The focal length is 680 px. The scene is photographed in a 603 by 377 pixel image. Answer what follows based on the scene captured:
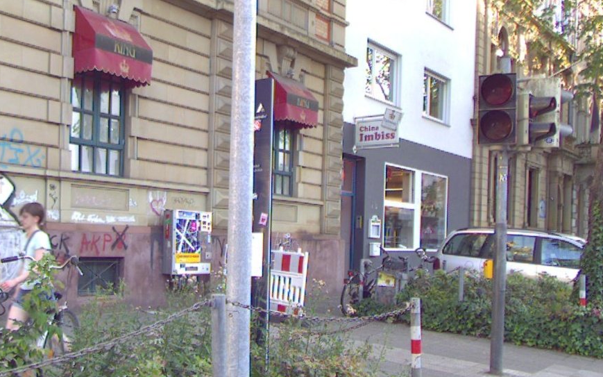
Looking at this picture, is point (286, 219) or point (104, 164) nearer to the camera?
point (104, 164)

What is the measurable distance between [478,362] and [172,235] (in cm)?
507

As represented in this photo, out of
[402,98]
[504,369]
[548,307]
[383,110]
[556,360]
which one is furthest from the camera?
[402,98]

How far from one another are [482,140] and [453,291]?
3.53 metres

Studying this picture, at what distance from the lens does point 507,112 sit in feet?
26.0

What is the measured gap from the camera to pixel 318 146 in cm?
1540

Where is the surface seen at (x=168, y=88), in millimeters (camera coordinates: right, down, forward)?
(-2267, -1616, 11455)

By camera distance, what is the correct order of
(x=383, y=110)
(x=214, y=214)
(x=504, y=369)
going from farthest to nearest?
1. (x=383, y=110)
2. (x=214, y=214)
3. (x=504, y=369)

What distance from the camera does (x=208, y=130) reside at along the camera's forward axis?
39.9ft

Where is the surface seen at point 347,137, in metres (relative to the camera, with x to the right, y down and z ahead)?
(1.01, -1.15, 16.64)

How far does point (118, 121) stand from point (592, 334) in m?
7.34

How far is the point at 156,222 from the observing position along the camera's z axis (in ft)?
36.4

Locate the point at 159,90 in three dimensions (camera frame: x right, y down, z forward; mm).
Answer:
(-2375, -1575, 11319)

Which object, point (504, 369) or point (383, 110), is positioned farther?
point (383, 110)

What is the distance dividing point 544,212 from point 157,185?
22.6 meters

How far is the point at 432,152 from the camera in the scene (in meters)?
20.9

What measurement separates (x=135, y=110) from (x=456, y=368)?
241 inches

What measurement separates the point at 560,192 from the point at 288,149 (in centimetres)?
2091

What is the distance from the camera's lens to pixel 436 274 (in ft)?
42.0

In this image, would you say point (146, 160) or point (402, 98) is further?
point (402, 98)

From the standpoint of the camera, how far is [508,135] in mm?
7871

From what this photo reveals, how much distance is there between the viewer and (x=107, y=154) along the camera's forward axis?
1049 cm

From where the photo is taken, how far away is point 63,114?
9521mm
